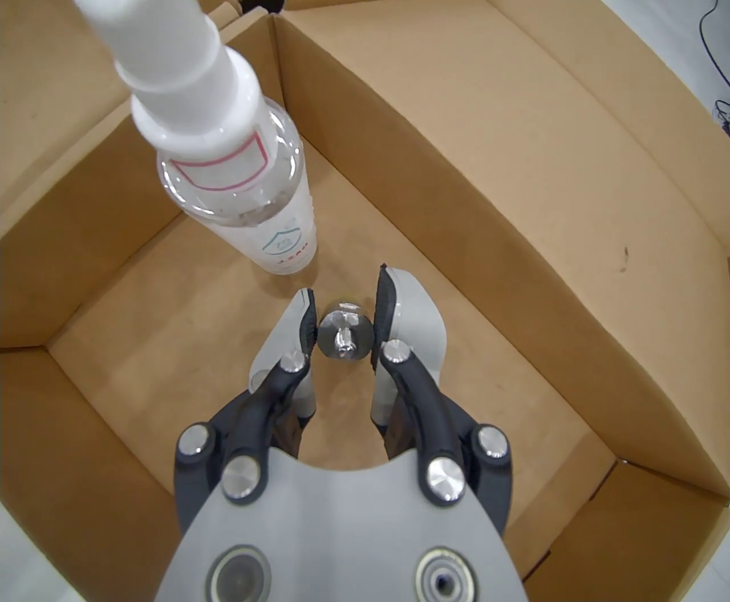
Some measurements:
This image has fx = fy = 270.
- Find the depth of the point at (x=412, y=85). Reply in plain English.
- 0.117 m, roughly.
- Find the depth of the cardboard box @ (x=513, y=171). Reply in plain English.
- 0.116 m, roughly.
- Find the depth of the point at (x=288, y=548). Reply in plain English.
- 0.048 m, roughly.
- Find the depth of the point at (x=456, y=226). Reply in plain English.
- 0.131 m, roughly.
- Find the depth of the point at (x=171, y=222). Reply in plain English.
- 0.163 m, roughly.
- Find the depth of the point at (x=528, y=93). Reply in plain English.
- 0.153 m, roughly.
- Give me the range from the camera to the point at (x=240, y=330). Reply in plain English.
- Maybe 0.160 m.
